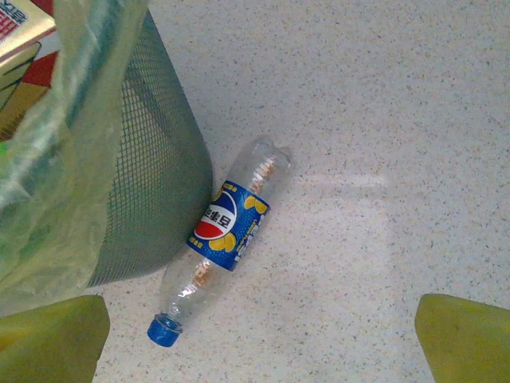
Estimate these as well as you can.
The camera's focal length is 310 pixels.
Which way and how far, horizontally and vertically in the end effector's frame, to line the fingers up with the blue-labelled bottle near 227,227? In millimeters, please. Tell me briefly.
Go 30 mm to the left and 90 mm down.
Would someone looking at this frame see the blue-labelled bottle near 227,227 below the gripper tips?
No.
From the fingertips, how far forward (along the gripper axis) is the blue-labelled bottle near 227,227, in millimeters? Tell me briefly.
Around 189 mm to go.
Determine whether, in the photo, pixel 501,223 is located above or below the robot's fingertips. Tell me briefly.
Pixel 501,223 appears above the robot's fingertips in the photo.
